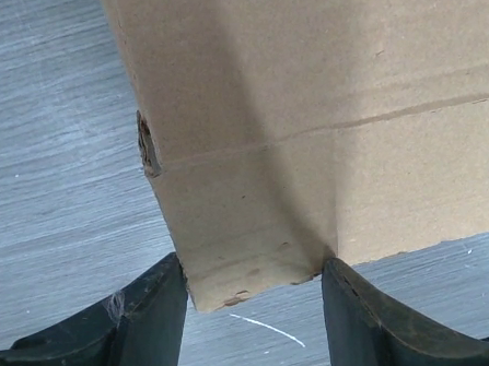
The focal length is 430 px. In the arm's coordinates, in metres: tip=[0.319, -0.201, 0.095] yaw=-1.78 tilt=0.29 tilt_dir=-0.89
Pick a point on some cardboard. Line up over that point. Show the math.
Cardboard: at (358, 103)
Where the gripper would land: (251, 257)
Offset right in the image ≈ 0.029 m
Offset up in the image ≈ 0.057 m
Image right, in the arm's axes = (cos(yaw), sin(yaw)) = (cos(-1.78), sin(-1.78)) = (-0.208, -0.978)
Image up, in the arm's axes = (-sin(yaw), cos(yaw)) = (0.978, -0.208)
Move = offset right · image right + offset up · image up = 0.029 · (-0.208, -0.978) + 0.057 · (0.978, -0.208) = (0.050, -0.040) m
Target = tip + move = (0.319, -0.201) + (0.050, -0.040) = (0.369, -0.241) m
Length of the move = √(0.050² + (-0.040)²) = 0.064 m
Already lined up (within 0.02 m)? 0.064 ≥ 0.02, so no
